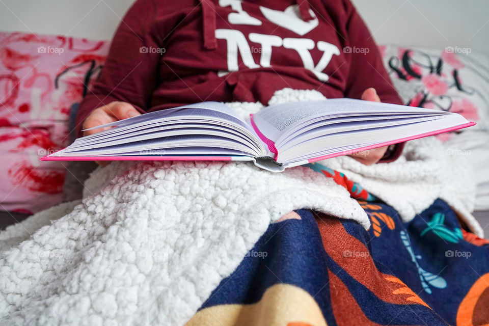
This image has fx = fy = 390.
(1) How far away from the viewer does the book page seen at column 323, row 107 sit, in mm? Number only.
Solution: 284
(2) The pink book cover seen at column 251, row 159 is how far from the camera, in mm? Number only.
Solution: 254
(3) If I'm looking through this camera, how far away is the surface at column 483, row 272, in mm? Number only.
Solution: 339
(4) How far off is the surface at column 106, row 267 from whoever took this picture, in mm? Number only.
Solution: 225
